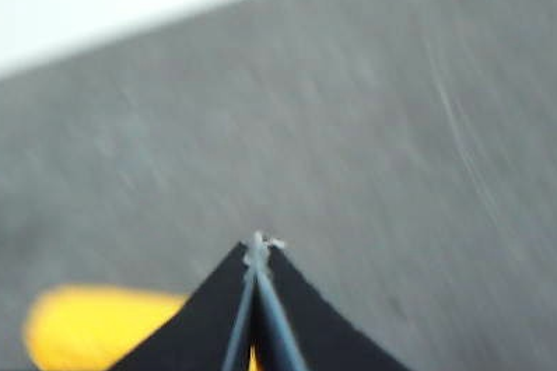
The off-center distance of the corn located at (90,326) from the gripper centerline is 8.3 cm left.
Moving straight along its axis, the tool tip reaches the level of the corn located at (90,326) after 13.7 cm.
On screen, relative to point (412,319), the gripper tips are higher.
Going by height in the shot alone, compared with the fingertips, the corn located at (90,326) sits lower.
